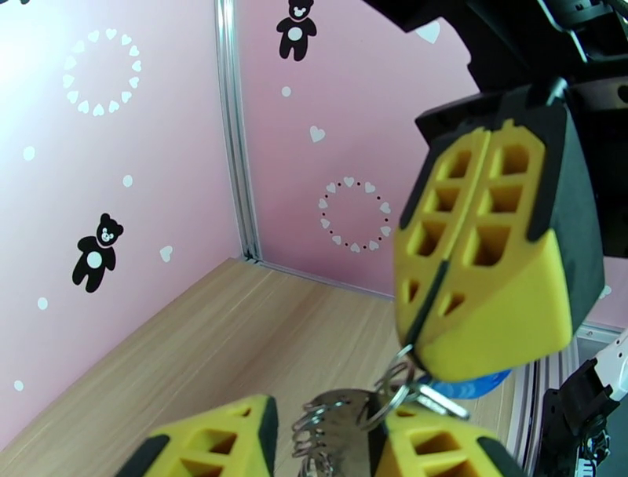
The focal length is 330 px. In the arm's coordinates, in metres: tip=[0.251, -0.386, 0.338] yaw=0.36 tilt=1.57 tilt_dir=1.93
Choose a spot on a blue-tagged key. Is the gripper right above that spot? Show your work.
Blue-tagged key: pixel (471, 387)
Going straight down, the gripper lands: below the picture
Error right in the picture ≈ 0.043 m
Error up in the picture ≈ -0.003 m
Picture right, in the arm's axes = (cos(yaw), sin(yaw)) = (cos(0.36), sin(0.36)) = (0.936, 0.352)
Picture up, in the arm's axes = (-sin(yaw), cos(yaw)) = (-0.352, 0.936)
Move = error right * picture right + error up * picture up = 0.043 * (0.936, 0.352) + (-0.003) * (-0.352, 0.936) = (0.041, 0.012) m
Target = tip + move = (0.251, -0.386) + (0.041, 0.012) = (0.292, -0.374) m
Length of the move = sqrt(0.041^2 + 0.012^2) = 0.043 m
Lined up (within 0.02 m)? 0.043 >= 0.02, so no
